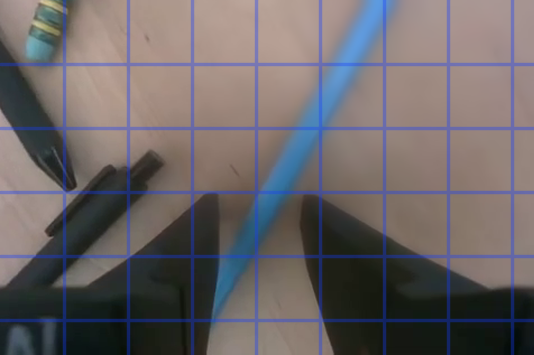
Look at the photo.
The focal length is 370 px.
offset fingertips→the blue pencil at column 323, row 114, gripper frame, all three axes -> Move 1.3 cm to the right, 3.2 cm up and 0.4 cm back.
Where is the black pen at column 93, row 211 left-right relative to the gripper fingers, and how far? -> 4.7 cm to the left, more or less.
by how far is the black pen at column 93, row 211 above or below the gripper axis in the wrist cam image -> I'd say 0.7 cm up.
